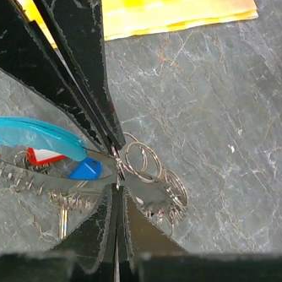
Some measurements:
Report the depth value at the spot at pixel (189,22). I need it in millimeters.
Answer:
408 millimeters
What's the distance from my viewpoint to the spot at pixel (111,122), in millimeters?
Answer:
135 millimeters
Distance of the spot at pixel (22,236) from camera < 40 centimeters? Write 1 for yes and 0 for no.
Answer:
1
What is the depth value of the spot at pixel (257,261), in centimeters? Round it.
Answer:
3 centimeters
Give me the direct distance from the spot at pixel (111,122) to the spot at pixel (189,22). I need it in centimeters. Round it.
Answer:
31 centimeters
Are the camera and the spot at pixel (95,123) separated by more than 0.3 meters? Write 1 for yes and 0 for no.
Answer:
0
